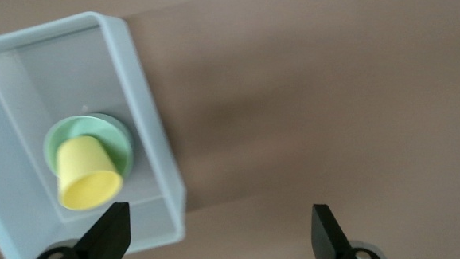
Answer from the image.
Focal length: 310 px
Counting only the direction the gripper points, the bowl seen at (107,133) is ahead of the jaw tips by 0.306 m.
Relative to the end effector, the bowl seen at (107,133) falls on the left.
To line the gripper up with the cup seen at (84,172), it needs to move 0.192 m to the left.
